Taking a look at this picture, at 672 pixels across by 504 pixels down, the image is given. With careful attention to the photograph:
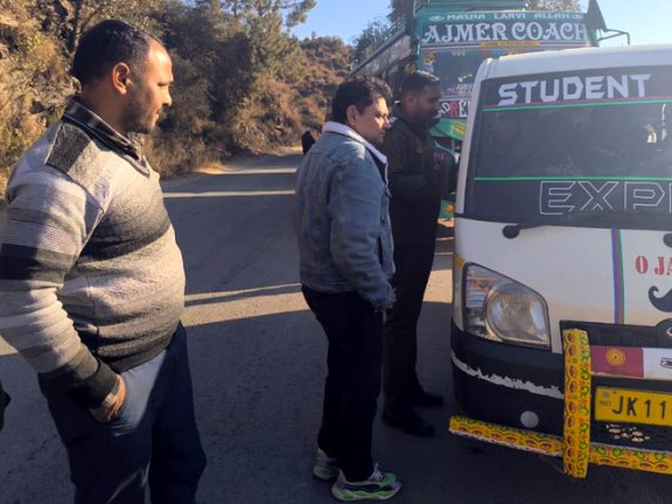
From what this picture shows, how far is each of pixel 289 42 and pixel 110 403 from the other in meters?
38.4

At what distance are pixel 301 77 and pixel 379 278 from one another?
45.7 metres

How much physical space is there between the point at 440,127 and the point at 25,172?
22.1 feet

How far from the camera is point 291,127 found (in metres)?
42.5

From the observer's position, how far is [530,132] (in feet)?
10.7

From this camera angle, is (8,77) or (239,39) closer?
(8,77)

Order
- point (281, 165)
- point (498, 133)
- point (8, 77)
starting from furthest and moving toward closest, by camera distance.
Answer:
point (281, 165)
point (8, 77)
point (498, 133)

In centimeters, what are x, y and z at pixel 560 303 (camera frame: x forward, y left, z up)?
(253, -96, -22)

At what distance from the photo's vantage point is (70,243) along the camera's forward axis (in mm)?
1590

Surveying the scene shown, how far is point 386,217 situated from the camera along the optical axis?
9.16 feet

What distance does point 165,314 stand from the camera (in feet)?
6.41

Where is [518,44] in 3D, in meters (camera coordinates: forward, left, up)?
(8.02, -2.46, 2.79)

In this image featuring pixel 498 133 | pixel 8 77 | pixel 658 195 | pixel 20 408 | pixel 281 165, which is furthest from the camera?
pixel 281 165

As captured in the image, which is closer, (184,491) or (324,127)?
(184,491)

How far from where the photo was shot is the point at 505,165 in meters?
3.20

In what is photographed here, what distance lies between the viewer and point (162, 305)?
1.93 metres

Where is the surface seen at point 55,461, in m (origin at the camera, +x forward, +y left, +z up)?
(3.30, 1.52, -1.14)

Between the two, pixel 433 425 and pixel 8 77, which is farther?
pixel 8 77

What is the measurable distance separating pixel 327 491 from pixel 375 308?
1.01 metres

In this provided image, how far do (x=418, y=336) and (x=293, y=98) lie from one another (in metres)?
45.3

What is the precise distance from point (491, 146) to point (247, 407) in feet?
7.32

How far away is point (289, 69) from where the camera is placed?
3982 centimetres

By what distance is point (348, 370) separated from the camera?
284cm
